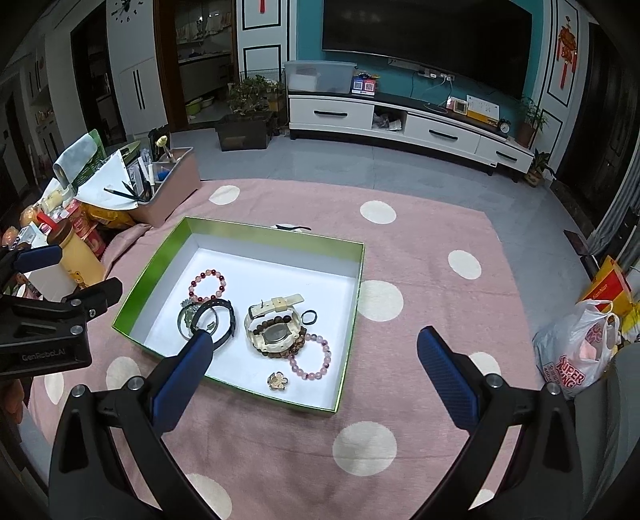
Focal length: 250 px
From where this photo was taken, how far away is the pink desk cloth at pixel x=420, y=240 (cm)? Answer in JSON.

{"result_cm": 42.1}

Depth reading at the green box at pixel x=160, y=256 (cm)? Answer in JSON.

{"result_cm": 30.0}

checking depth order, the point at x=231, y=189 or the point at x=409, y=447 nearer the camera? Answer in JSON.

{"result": "point at x=409, y=447"}

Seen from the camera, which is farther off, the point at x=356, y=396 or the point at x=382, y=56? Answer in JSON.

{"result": "point at x=382, y=56"}

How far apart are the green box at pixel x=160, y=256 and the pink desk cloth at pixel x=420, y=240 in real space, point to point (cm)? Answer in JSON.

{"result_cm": 43.0}

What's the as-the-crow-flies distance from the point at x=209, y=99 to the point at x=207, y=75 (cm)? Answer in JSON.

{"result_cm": 36.4}

